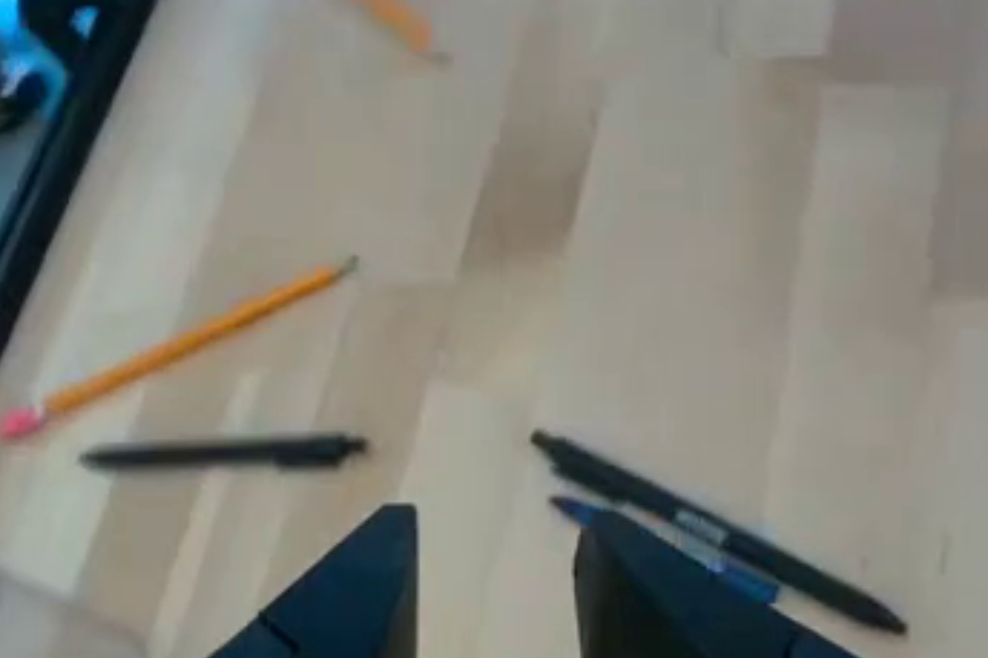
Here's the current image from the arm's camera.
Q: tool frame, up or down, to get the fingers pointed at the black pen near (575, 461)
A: Down
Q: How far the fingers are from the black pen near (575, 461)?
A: About 0.253 m
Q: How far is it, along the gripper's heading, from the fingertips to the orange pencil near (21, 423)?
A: About 0.330 m
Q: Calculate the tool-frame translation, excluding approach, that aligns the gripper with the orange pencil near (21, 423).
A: Left by 0.207 m, down by 0.116 m
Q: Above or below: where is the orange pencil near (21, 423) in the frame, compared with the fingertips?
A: Above
